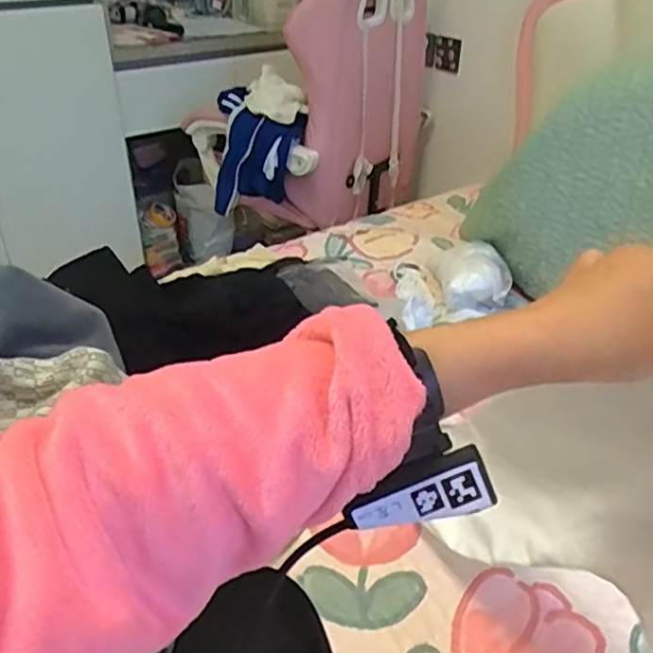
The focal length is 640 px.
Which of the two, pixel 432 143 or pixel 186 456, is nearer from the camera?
pixel 186 456

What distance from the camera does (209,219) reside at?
2.23 m

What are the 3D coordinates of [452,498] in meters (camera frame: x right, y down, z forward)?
(0.058, 0.079, 0.293)

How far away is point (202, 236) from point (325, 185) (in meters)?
0.73

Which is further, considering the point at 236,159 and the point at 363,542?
the point at 236,159

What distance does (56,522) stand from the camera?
232 mm

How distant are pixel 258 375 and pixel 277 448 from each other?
0.03 meters

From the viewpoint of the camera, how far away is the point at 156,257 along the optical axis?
2184 mm

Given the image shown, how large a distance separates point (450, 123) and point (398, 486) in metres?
1.74

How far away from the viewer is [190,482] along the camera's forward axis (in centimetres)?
25.6

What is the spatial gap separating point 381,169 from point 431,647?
1.34 meters

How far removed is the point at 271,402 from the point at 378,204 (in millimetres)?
1567

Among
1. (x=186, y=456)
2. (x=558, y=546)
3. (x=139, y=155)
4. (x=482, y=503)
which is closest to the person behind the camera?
(x=186, y=456)

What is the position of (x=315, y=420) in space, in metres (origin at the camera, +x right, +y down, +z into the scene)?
(-0.005, 0.040, 0.269)

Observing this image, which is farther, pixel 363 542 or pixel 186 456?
pixel 363 542

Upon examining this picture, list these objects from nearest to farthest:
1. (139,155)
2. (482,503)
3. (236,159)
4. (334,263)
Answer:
(482,503) < (334,263) < (236,159) < (139,155)

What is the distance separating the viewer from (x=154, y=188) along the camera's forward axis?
2130 millimetres

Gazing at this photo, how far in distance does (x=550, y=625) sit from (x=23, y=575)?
597 millimetres

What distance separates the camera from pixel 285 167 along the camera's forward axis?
5.230ft

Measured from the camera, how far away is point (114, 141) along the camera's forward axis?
1927 mm

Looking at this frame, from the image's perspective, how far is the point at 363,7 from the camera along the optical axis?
4.768 ft

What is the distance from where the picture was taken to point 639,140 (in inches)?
34.95

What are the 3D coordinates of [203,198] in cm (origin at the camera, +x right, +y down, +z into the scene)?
(-42.1, -44.0, 219.3)
